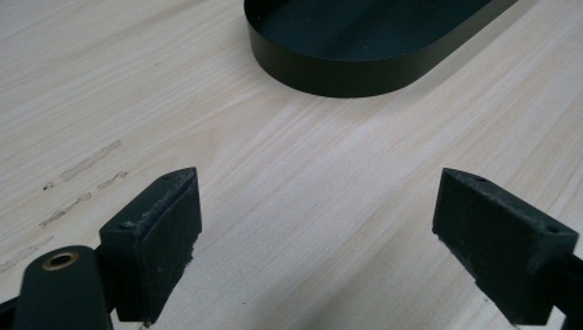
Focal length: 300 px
So how far is point <329, 153> from point <538, 43> (m)? Roughly is fine. Digits only. 0.19
whats closer to the camera the tray at <344, 76> or point <187, 278> point <187, 278>
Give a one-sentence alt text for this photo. An open robot gripper hovers over a light wood-grain table near the rounded end of a black container.
If I'm looking through this camera, how far away is point <303, 160> (m)? Roughly is fine. Digits only. 0.18
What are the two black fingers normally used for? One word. Gripping
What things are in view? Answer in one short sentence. A dark tray with rounded ends, a pale wooden surface with some dark marks, and two black gripper fingers are in view.
